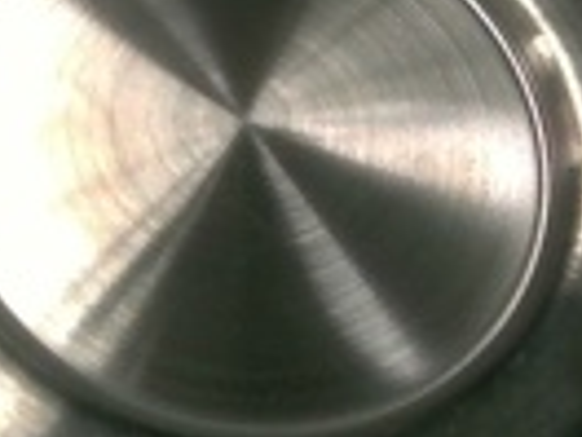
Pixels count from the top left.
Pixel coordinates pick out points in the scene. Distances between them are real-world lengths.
How far off is the spot at 429,355 from the spot at 191,293?
1.9 cm
Estimate how far the spot at 544,302 lies from the round brushed-steel lid located at 240,205 in the physical scene.
2.5 cm
How far does the camera sit from the round brushed-steel lid located at 240,205?
7.9 cm
What distance is the spot at 478,68 from the camera at?
8.7 cm
Roughly how far is the spot at 310,280 from the spot at 169,395 in the actual scene?
1.4 cm
Depth estimate for the spot at 310,280, please.
7.8 cm
How distant is the spot at 134,99 from the spot at 478,68?
3.1 cm
